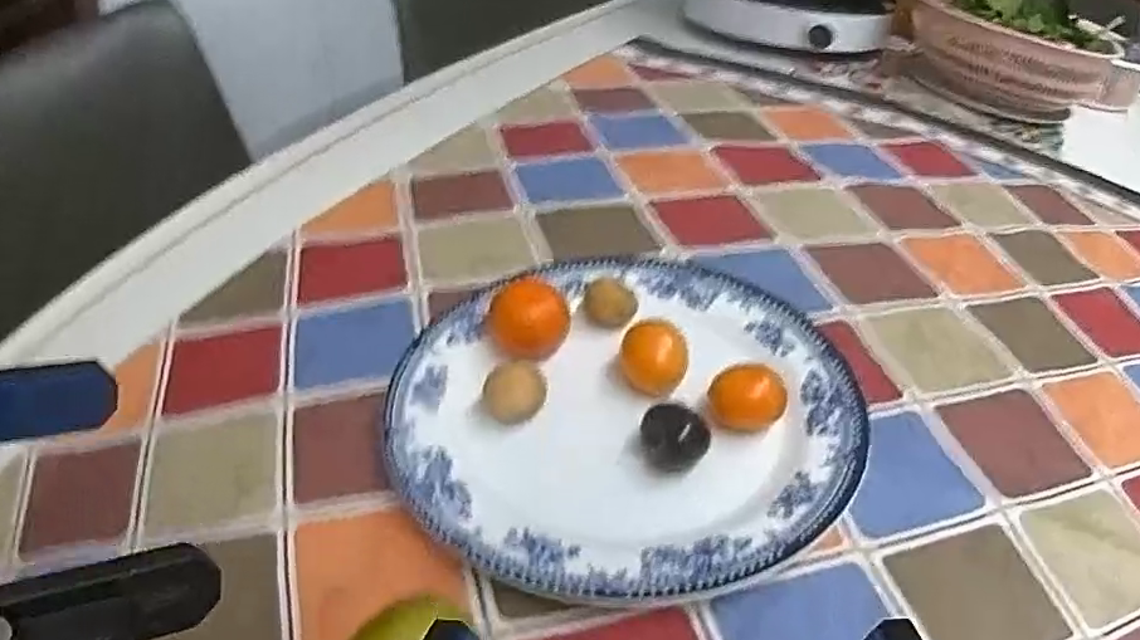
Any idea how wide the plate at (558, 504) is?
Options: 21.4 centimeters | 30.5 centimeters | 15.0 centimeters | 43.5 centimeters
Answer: 21.4 centimeters
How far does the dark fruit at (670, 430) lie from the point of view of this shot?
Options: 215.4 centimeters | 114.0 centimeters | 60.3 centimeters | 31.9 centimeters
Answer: 31.9 centimeters
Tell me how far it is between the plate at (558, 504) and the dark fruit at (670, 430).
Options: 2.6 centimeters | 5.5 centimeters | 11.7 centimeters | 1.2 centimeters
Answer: 5.5 centimeters
